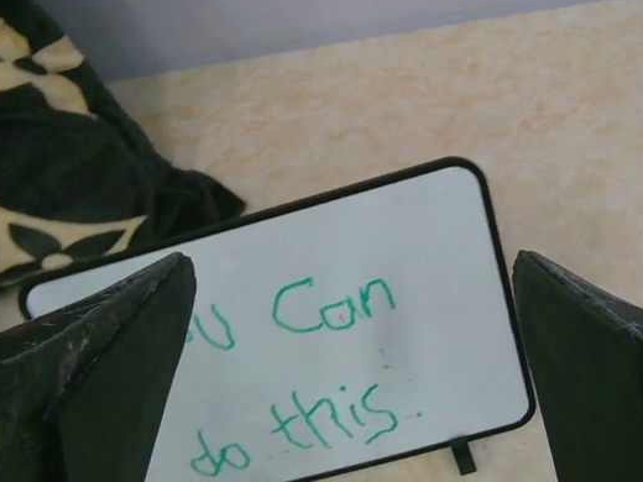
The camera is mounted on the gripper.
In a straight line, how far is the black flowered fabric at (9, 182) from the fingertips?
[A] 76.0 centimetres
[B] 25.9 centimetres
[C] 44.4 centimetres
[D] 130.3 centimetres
[C] 44.4 centimetres
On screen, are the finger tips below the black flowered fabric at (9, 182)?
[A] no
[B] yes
[B] yes
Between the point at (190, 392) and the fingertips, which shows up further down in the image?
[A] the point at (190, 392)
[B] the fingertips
[A] the point at (190, 392)
